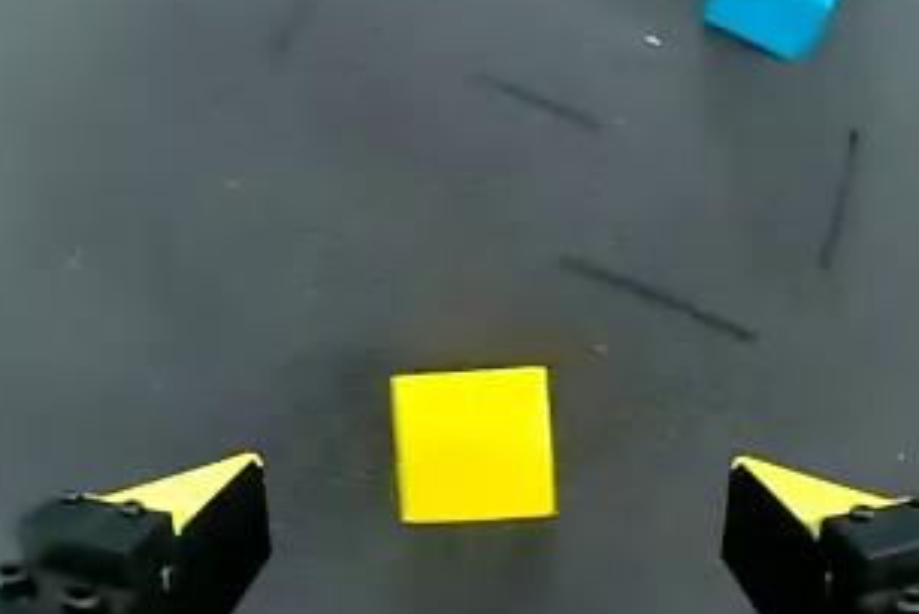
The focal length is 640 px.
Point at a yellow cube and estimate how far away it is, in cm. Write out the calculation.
Position in the image: (473, 431)
Endpoints: (398, 451), (549, 441)
Apparent size = sqrt((549 - 398)^2 + (451 - 441)^2) = 151 px
Real size ≈ 3.0 cm
Distance from the camera = focal length * real size / apparent size = 640 * 3.0 / 151 = 12.7 cm
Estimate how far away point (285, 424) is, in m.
0.15
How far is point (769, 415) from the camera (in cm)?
14.5
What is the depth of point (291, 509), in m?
0.14
